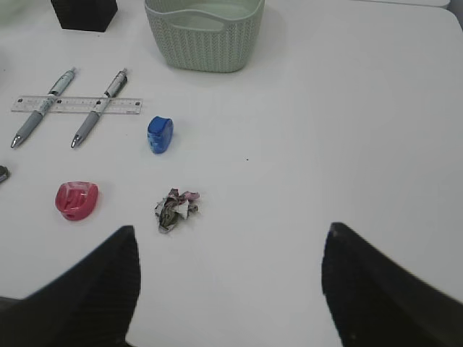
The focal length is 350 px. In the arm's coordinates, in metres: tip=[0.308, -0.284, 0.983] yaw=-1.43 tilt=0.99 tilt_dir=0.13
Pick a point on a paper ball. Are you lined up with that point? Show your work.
Paper ball: at (174, 208)
Going straight down, the gripper lands at: (220, 326)
Gap right in the picture ~ -0.047 m
Gap up in the picture ~ 0.107 m
Picture right, in the arm's axes = (cos(yaw), sin(yaw)) = (cos(-1.43), sin(-1.43)) = (0.140, -0.990)
Picture up, in the arm's axes = (-sin(yaw), cos(yaw)) = (0.990, 0.140)
Move = gap right * picture right + gap up * picture up = -0.047 * (0.140, -0.990) + 0.107 * (0.990, 0.140) = (0.099, 0.062) m
New position = tip + move = (0.308, -0.284) + (0.099, 0.062) = (0.407, -0.222) m
Length of the move = sqrt(0.099**2 + 0.062**2) = 0.117 m
Lined up (within 0.02 m)? 0.117 >= 0.02, so no
